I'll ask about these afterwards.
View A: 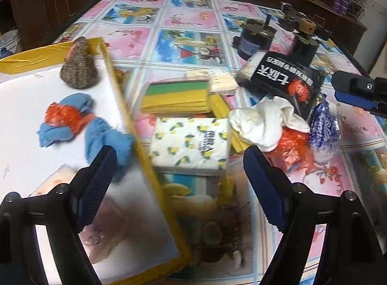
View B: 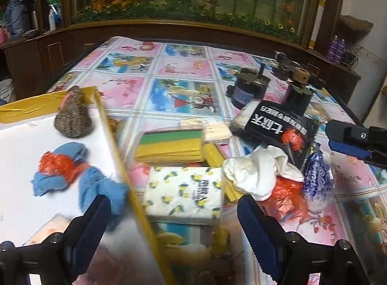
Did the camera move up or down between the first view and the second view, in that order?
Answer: up
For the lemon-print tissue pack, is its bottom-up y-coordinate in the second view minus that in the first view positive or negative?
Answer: negative
